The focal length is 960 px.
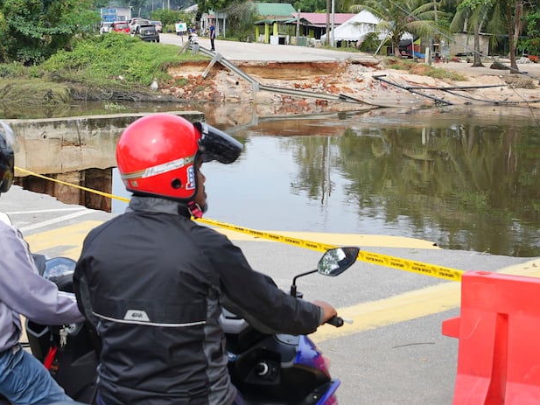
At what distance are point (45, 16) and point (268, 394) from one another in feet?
147

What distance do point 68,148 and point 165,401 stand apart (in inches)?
566

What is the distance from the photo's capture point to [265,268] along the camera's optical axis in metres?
8.93

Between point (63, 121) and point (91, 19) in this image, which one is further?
point (91, 19)

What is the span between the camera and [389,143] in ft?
89.1

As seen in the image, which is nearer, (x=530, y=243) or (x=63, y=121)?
(x=530, y=243)

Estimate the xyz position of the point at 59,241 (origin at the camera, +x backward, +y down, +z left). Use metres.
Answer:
(-9.58, 0.40, 2.15)

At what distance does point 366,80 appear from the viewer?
138 ft

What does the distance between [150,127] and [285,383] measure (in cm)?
120

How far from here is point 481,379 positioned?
16.5ft

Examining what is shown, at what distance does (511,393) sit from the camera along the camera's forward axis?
4.97 metres

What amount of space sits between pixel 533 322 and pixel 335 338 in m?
2.19

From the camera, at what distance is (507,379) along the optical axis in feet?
16.4

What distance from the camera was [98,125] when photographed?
17.5 m

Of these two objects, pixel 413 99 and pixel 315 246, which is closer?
pixel 315 246

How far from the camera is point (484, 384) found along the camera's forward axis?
16.5ft

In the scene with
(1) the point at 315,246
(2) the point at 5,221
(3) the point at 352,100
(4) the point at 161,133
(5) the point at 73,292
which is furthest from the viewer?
(3) the point at 352,100

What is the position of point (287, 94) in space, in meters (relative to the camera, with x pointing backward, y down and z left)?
(-39.85, -4.46, -0.68)

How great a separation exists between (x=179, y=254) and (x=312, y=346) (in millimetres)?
1012

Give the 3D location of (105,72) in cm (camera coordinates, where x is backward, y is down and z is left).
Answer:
(-4285, -593, 749)

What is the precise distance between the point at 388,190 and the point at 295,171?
122 inches

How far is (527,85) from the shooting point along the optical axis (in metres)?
42.2

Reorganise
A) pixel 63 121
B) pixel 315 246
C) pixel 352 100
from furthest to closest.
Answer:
pixel 352 100 > pixel 63 121 > pixel 315 246
